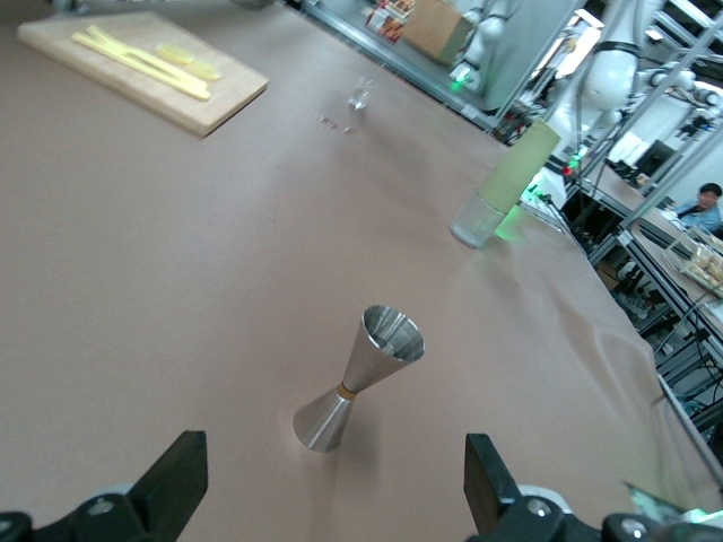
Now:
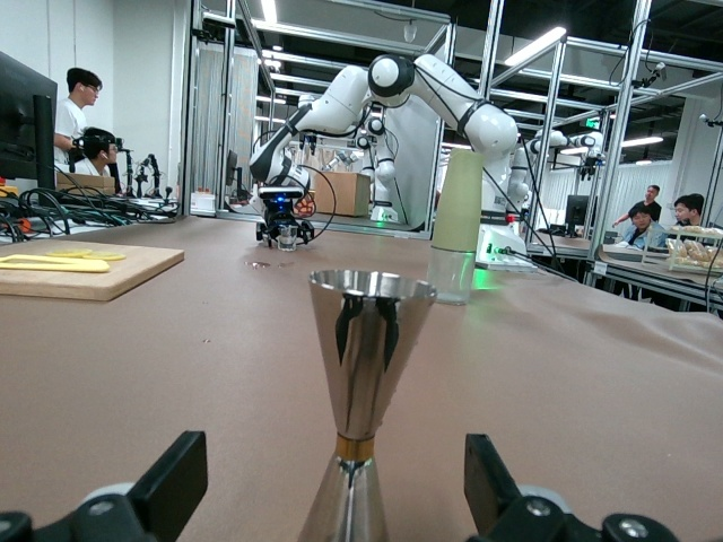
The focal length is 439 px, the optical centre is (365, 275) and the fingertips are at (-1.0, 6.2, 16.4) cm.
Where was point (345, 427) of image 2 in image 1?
[347, 376]
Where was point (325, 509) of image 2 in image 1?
[318, 409]
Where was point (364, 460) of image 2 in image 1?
[349, 400]
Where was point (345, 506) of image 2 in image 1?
[329, 413]
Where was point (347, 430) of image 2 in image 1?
[351, 383]
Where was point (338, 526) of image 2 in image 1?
[321, 420]
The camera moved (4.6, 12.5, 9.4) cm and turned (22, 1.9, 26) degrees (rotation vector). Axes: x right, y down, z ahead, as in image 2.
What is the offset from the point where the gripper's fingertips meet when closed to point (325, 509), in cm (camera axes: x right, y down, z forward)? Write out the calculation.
Same point in image 1: (318, 409)
Lens distortion: small
Corrected for the turn = (318, 409) rotated by (-22, -1.9, -26) degrees = (414, 638)
Disparity in y = 638 - 509 = 129 px
Pixels from centre = 638 - 275 = 363 px
Depth = (focal length * move down - pixels from centre * move ahead) / disparity = (439 * 12.5 - 363 * 9.4) / 129 = (5487.5 - 3412.2) / 129 = 2075.3 / 129 = 16.1 cm
Right of the camera = (x - centre x) * depth / focal length = (325 - 365) * 16.1 / 439 = -1.5 cm
Down from the camera = (y - centre y) * depth / focal length = (509 - 275) * 16.1 / 439 = 8.6 cm
From the fingertips = (right, down, depth) - fingertips = (-1.5, 8.6, 16.1) - (-1.0, 6.2, 16.4) = (-0.5, 2.4, -0.3) cm
Is that point where the fingertips would close? no
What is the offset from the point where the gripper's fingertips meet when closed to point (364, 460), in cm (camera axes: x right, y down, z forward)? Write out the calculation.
Same point in image 1: (349, 400)
Lens distortion: small
Corrected for the turn = (349, 400) rotated by (-22, -1.9, -26) degrees = (442, 606)
Disparity in y = 606 - 460 = 146 px
Pixels from centre = 606 - 275 = 331 px
Depth = (focal length * move down - pixels from centre * move ahead) / disparity = (439 * 12.5 - 331 * 9.4) / 146 = (5487.5 - 3111.4) / 146 = 2376.1 / 146 = 16.3 cm
Right of the camera = (x - centre x) * depth / focal length = (364 - 365) * 16.3 / 439 = 0.0 cm
Down from the camera = (y - centre y) * depth / focal length = (460 - 275) * 16.3 / 439 = 6.9 cm
From the fingertips = (right, down, depth) - fingertips = (0.0, 6.9, 16.3) - (-1.0, 6.2, 16.4) = (1.0, 0.7, -0.1) cm
Is that point where the fingertips would close? yes
